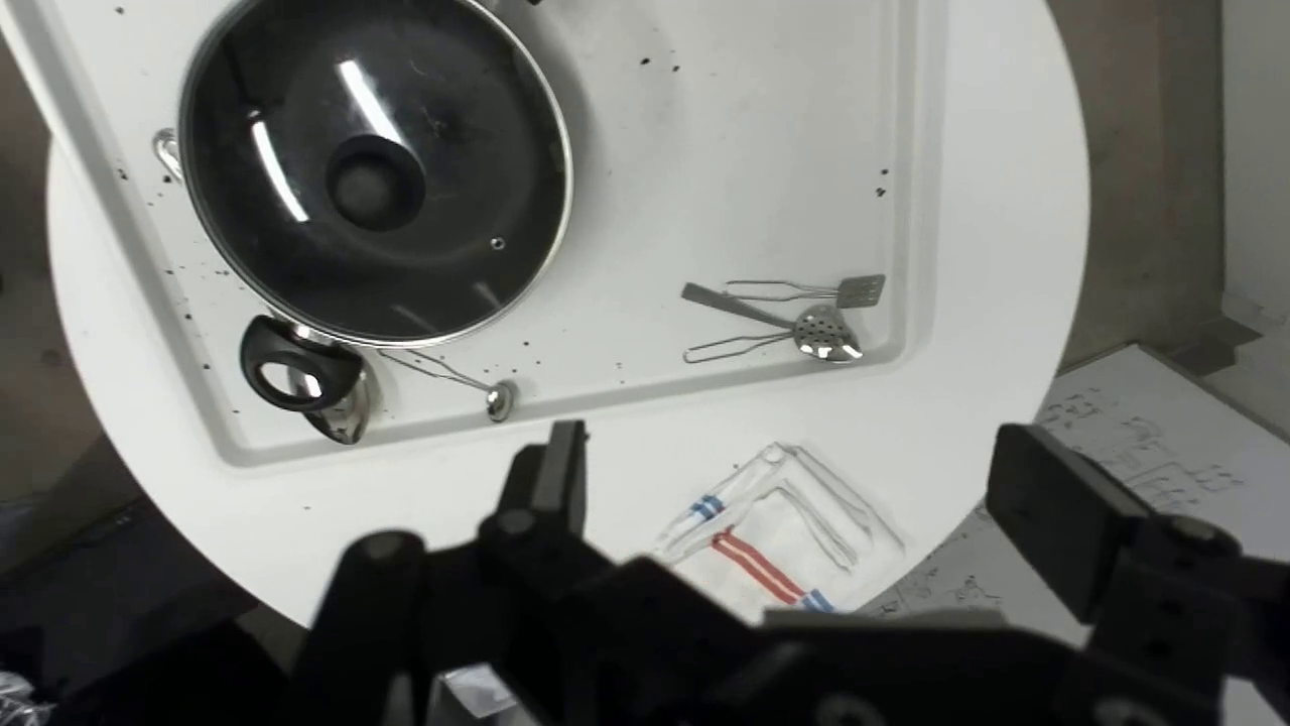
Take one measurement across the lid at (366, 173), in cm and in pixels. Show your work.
Real size ≈ 24.7 cm
Edge pixels: (181, 173), (565, 173)
Size in the image = 565 - 181 = 384 px
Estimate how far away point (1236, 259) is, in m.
1.237
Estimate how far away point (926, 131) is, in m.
0.569
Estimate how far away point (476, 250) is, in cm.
58.8
